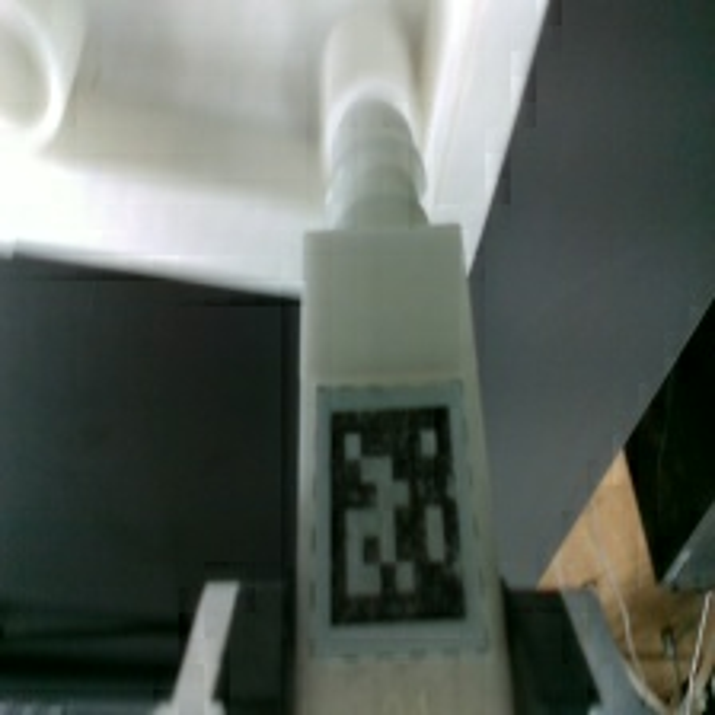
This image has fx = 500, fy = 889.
Operator: Has point (221, 237) got more than 20 inches of space between it and the camera? (Y/N)
Robot: N
Operator: Report the depth value at point (662, 285). Give it in inches. Reply in plain English.
Robot: Looks like 10.0 inches.
Operator: Point (164, 627) is how far from the camera? Give it in inches. Reply in plain English.
Robot: Looks like 16.0 inches.
Operator: Tell me: point (78, 240) or point (30, 611), which is nearer the camera? Reply in plain English.
Robot: Point (78, 240) is nearer the lens.
Operator: I'd like the distance from the camera to point (212, 461). Give it in inches. Reply in plain English.
Robot: It's 12.0 inches away.
Operator: What's the depth to point (75, 336)? Give it in inches. Reply in plain English.
Robot: 9.8 inches or so.
